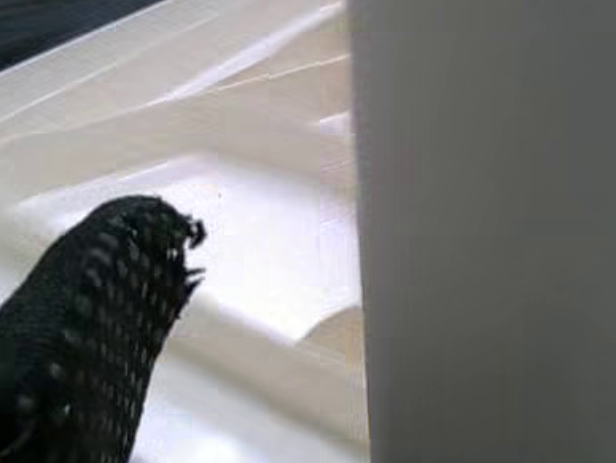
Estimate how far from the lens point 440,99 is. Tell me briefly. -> Roughly 5.8 centimetres.
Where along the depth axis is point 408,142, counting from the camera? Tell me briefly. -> About 6.2 centimetres from the camera.
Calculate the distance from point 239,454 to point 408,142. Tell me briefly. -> Around 12.6 centimetres, point to point.
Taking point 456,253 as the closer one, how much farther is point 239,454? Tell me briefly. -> Around 10.4 centimetres deeper.
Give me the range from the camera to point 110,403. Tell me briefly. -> I'd estimate 7.1 centimetres.
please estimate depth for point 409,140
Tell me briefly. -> I'd estimate 6.2 centimetres.
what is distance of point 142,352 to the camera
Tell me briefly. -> 8.1 centimetres or so.
